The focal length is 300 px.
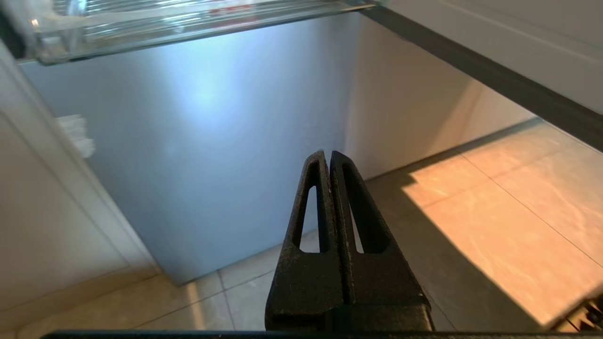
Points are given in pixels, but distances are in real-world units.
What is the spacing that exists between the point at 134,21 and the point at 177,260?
741 mm

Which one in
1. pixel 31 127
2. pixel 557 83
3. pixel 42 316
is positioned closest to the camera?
pixel 557 83

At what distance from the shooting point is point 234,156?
2.482ft

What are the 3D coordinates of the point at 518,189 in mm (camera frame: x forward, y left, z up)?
(1323, -950, -87)

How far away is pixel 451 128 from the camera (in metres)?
1.266

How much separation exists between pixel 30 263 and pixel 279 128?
745 millimetres

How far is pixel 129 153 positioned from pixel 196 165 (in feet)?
0.474

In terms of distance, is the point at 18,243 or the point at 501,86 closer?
the point at 501,86

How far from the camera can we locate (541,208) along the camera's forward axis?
4.096 ft

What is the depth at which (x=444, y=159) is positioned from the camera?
146.8 cm

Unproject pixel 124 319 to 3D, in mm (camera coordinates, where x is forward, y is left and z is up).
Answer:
(954, 559, -473)

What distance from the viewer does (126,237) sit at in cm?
88.4

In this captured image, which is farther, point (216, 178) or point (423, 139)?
point (423, 139)

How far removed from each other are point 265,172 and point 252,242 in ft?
1.016

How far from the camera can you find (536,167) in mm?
1417

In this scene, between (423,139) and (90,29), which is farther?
(423,139)

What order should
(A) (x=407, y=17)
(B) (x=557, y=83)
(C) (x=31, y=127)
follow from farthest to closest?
(C) (x=31, y=127), (A) (x=407, y=17), (B) (x=557, y=83)

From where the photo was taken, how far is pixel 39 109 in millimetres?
589

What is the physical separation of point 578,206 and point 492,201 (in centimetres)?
34.0

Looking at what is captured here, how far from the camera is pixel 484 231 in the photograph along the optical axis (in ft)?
3.851

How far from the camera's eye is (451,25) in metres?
0.368

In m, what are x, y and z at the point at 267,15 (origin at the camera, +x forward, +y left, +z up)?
(0.413, 0.046, 0.209)

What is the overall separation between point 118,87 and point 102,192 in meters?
0.342
